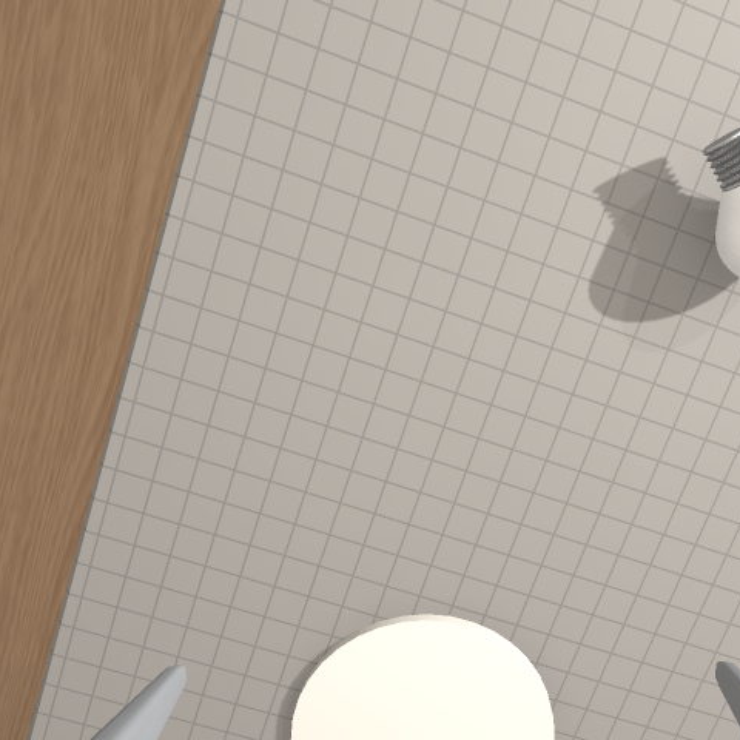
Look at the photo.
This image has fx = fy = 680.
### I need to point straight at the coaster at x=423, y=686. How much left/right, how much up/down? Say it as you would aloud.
One centimetre to the left / nine centimetres down.

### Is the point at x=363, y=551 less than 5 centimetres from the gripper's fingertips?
No.

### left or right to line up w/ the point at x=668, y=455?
Right.

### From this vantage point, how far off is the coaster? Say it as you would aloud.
Twenty-five centimetres.

